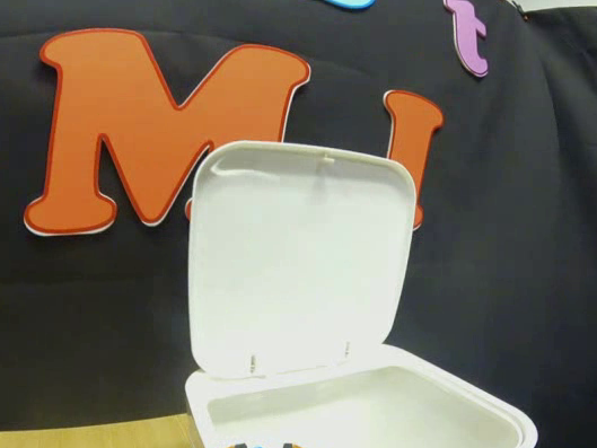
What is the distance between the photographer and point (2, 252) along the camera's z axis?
1.155 ft

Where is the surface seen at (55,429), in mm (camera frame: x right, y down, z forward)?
(-426, 390, 429)

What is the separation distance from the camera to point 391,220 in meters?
0.338

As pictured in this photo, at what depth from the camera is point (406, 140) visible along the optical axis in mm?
714

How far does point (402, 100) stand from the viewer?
27.16 inches

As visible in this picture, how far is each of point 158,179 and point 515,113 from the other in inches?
42.26

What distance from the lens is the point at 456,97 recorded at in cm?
80.0

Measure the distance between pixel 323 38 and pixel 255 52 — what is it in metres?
0.145

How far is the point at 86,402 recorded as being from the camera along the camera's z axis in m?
0.440

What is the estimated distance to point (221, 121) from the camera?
49.4 centimetres

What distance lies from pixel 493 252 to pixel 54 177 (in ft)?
3.431

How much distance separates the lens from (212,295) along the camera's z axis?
0.269 metres

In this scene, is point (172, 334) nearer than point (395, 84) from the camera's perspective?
Yes

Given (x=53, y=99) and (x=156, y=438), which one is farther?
(x=156, y=438)

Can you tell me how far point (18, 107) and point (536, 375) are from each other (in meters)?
1.182

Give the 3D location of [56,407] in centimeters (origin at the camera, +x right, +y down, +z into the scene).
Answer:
(-38.8, 31.8, 41.2)

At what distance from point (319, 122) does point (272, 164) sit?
34.7 cm

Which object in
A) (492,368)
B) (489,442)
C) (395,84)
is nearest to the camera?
(489,442)

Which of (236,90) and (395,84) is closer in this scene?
(236,90)

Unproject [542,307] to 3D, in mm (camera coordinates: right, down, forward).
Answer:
(660, 210, 788)

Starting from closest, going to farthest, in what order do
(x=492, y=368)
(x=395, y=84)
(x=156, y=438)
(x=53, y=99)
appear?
(x=53, y=99), (x=156, y=438), (x=395, y=84), (x=492, y=368)

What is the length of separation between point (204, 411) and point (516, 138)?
3.784 ft

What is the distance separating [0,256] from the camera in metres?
0.351
